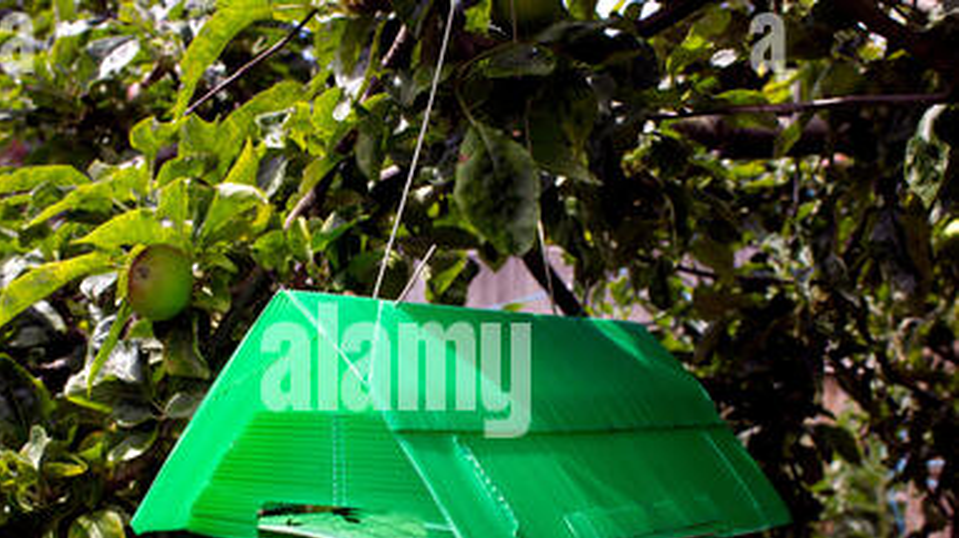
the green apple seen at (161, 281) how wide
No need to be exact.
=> About 0.04m.
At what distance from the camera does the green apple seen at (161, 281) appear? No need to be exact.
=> 0.80m or so.
